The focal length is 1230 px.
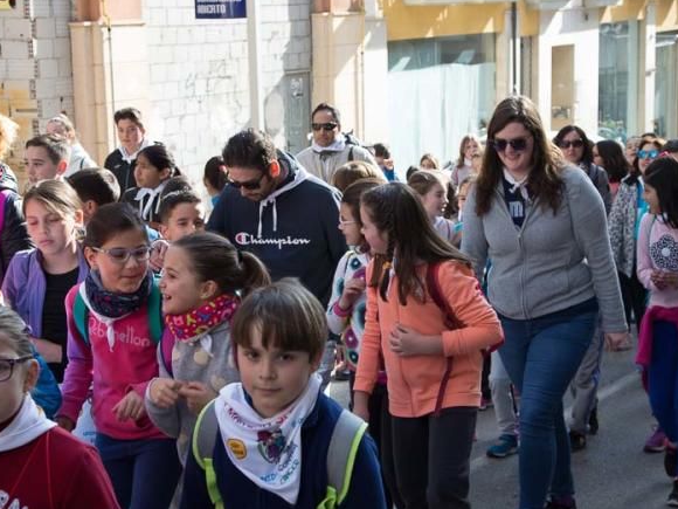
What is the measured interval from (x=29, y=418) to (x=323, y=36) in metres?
15.3

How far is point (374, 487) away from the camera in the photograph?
10.1 ft

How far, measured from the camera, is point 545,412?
5.30 meters

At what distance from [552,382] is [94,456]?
106 inches

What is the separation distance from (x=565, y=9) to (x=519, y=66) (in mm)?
2278

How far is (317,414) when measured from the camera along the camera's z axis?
3.11 meters

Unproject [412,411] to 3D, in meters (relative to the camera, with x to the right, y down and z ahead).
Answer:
(0.28, 0.61, 4.77)

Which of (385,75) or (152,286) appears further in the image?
(385,75)

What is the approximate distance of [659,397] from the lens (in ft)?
21.0

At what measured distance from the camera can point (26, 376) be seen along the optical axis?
3119 mm

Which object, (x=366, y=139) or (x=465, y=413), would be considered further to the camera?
(x=366, y=139)

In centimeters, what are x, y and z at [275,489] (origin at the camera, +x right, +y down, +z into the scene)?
(-16, 58, 303)

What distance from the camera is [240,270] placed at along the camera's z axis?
420 centimetres

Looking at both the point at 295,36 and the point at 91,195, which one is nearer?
the point at 91,195

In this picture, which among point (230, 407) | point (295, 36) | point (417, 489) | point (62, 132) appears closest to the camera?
point (230, 407)

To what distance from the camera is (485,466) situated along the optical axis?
6928 mm

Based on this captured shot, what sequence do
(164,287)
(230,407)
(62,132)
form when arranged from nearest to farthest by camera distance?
(230,407) → (164,287) → (62,132)

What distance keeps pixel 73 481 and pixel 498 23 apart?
20.8 meters

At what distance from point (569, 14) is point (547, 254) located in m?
21.0

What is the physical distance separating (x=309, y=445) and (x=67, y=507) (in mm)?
601

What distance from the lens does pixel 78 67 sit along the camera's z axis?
552 inches

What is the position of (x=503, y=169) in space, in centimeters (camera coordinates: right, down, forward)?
(75, -39, 559)

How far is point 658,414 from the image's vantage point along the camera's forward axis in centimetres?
642
